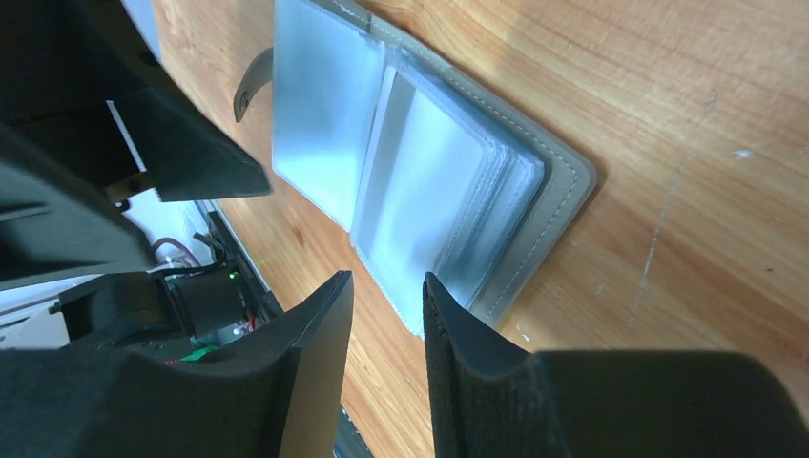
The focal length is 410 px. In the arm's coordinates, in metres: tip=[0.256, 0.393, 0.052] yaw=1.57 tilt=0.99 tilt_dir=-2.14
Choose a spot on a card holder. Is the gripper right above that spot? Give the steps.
Card holder: pixel (453, 188)
Spot straight below the gripper: (418, 267)
Error right in the picture ≈ 0.016 m
Error up in the picture ≈ 0.035 m
Picture right, in the arm's axes = (cos(yaw), sin(yaw)) = (cos(1.57), sin(1.57)) = (0.001, 1.000)
Picture up, in the arm's axes = (-sin(yaw), cos(yaw)) = (-1.000, 0.001)
Move = error right · picture right + error up · picture up = 0.016 · (0.001, 1.000) + 0.035 · (-1.000, 0.001) = (-0.035, 0.016) m
Target = tip + move = (0.256, 0.393) + (-0.035, 0.016) = (0.221, 0.409) m
Distance to move = √((-0.035)² + 0.016²) = 0.038 m
Lined up (within 0.02 m)? 0.038 ≥ 0.02, so no
